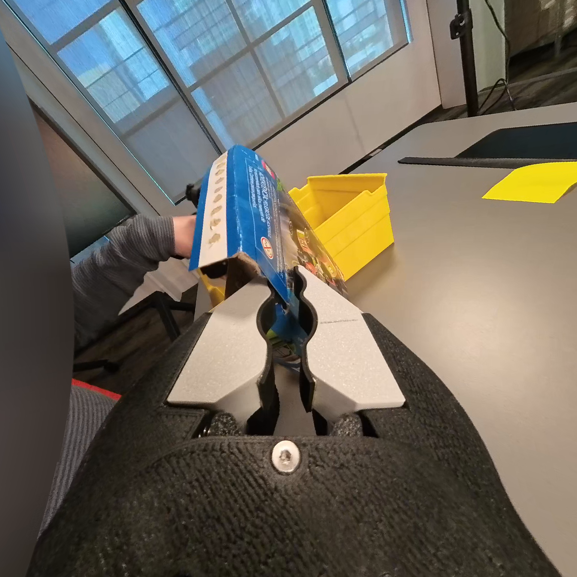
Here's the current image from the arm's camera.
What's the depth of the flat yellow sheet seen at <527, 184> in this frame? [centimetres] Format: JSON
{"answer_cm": 30.7}
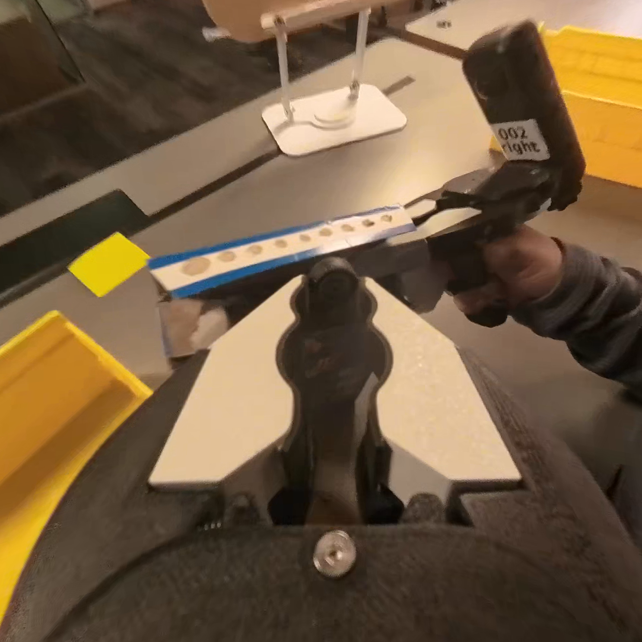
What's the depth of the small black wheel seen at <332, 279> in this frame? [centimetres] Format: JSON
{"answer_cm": 13.7}
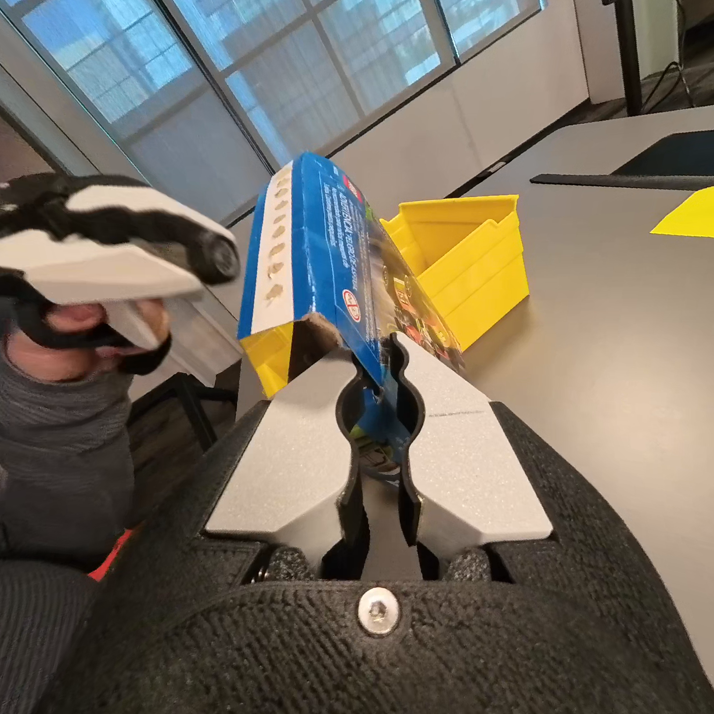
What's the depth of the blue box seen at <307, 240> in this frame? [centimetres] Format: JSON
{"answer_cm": 12.3}
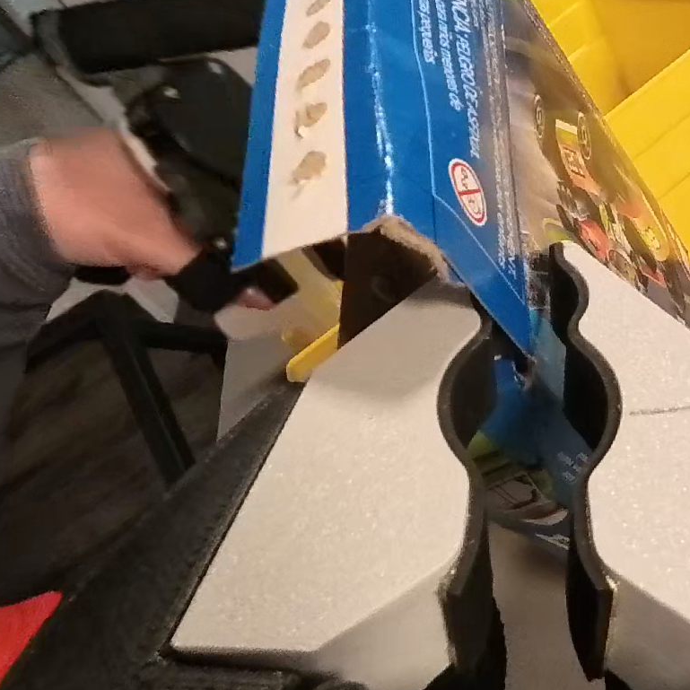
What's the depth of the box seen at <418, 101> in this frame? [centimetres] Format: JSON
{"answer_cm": 11.5}
